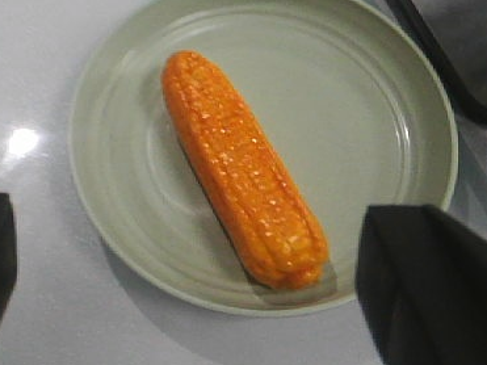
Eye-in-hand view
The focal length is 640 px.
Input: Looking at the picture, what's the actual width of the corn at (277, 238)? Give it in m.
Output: 0.040
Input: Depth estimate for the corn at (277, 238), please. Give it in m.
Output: 0.281
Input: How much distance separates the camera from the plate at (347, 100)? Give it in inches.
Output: 14.2
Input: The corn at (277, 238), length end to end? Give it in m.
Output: 0.132
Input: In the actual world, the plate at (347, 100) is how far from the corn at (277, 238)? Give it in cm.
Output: 11.1
